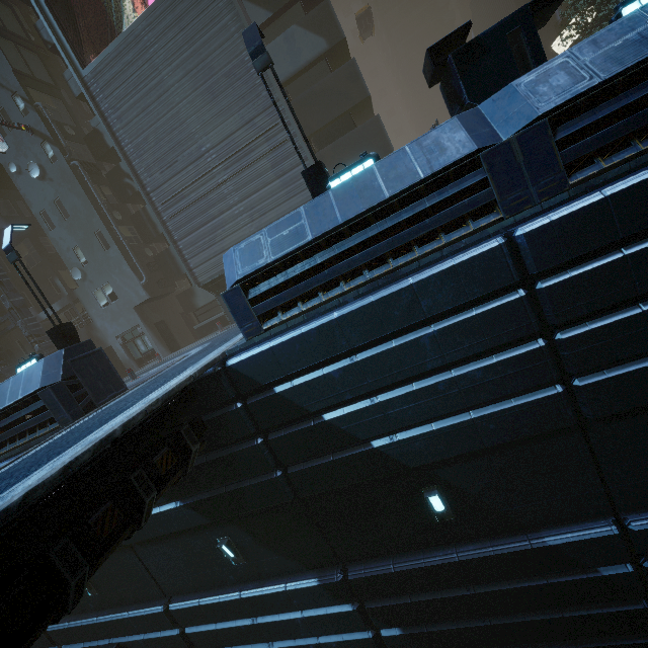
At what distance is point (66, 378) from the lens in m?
9.26

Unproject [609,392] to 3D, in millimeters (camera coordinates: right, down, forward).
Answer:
(4831, 1159, 5492)

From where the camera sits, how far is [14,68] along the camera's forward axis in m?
19.4

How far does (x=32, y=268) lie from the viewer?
977 inches

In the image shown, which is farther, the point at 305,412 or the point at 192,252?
the point at 192,252

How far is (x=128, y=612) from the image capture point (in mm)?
10289

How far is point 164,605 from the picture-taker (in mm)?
9836

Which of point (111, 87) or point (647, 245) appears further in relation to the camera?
point (111, 87)

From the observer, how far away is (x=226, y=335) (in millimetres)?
12906

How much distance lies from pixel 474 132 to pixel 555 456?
6.14m

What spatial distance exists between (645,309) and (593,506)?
401 cm

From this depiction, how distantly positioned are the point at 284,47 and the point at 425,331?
63.4 feet

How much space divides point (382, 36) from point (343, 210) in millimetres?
95467

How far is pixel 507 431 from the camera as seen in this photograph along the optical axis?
604cm

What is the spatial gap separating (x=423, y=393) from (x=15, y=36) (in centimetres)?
3237

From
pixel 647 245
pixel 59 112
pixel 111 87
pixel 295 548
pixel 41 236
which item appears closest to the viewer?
pixel 647 245

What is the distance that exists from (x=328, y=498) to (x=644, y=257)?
24.4ft

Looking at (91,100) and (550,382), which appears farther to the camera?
(91,100)

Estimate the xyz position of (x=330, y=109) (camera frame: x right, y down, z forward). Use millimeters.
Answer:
(361, -11732, 17750)

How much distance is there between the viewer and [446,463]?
6715 mm

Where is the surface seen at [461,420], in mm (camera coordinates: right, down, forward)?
(2615, 1843, 6176)

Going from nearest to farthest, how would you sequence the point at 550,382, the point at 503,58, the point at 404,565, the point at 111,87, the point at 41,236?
the point at 550,382 → the point at 503,58 → the point at 404,565 → the point at 111,87 → the point at 41,236

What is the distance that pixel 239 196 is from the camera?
1705cm
